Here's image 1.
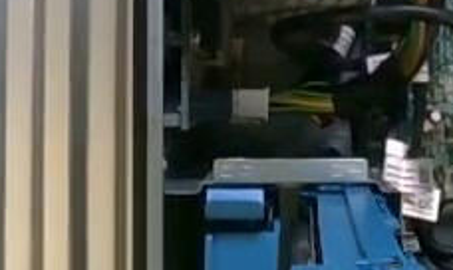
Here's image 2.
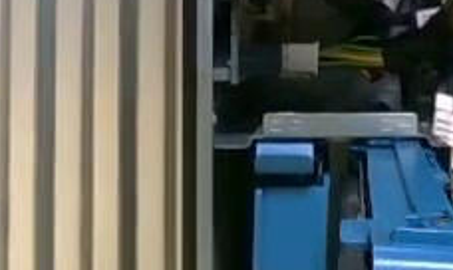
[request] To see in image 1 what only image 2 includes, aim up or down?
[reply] Down
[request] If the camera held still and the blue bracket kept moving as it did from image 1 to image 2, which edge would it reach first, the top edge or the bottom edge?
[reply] The top edge
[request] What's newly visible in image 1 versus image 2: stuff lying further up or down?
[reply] Up
